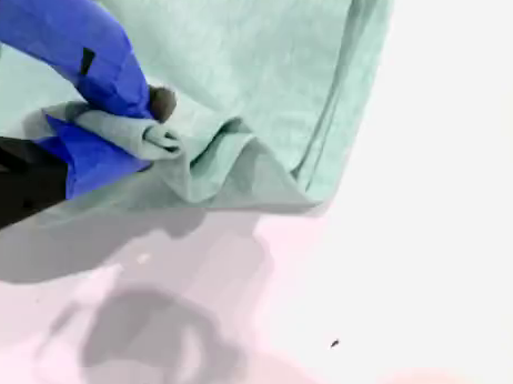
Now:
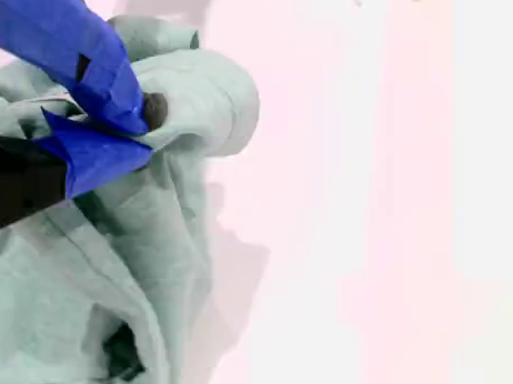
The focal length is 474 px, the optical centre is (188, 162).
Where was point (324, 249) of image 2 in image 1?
[449, 110]
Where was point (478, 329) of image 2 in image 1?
out of view
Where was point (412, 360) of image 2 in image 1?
out of view
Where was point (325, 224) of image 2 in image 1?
[450, 75]
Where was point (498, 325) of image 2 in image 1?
out of view
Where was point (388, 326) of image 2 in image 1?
out of view
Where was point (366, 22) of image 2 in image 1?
out of view
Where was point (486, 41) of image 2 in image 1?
out of view
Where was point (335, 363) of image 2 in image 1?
[474, 259]
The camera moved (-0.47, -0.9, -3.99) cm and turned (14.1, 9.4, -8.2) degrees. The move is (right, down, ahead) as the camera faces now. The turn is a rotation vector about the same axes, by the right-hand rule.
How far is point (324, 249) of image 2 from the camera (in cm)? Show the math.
Match in image 1: (449, 110)
Lens distortion: too large to triangulate
Depth: about 16.1 cm
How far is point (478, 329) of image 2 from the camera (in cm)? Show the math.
Match in image 1: out of view, so can't triangulate
Depth: about 14.0 cm
